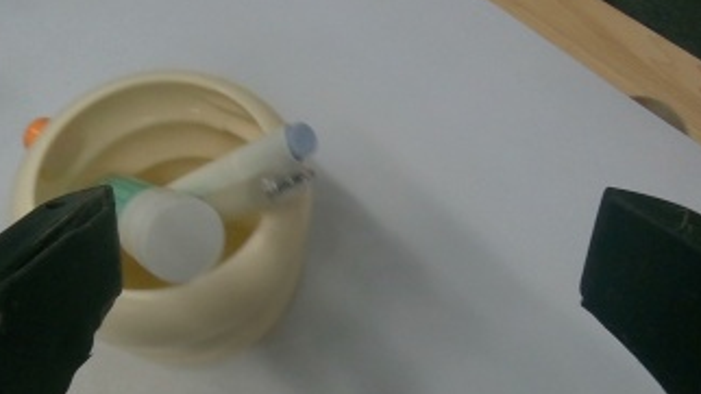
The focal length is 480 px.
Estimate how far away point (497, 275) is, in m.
0.248
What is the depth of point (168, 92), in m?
0.179
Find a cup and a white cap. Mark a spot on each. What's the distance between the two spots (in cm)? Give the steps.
Cup: at (212, 303), depth ≈ 14.3 cm
White cap: at (168, 234), depth ≈ 13.6 cm
Difference in the image plane ≈ 2.5 cm
Depth difference = 14.3 - 13.6 = 0.7 cm
Straight-line distance = sqrt(difference in the image plane^2 + depth difference^2) = sqrt(2.5^2 + 0.7^2) = 2.6 cm
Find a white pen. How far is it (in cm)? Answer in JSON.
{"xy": [244, 166], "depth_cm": 14.9}
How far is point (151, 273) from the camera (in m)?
0.144
